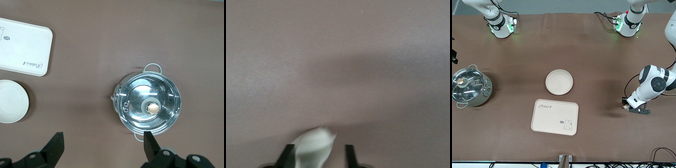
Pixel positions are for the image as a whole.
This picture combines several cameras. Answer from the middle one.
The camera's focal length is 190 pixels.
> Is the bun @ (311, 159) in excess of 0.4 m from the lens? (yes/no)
No.
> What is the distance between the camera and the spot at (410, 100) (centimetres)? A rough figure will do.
20 cm.
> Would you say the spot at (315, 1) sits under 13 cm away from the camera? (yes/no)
No.
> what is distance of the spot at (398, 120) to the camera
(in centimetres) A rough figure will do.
20 cm.
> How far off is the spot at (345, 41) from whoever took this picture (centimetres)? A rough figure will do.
19 cm.
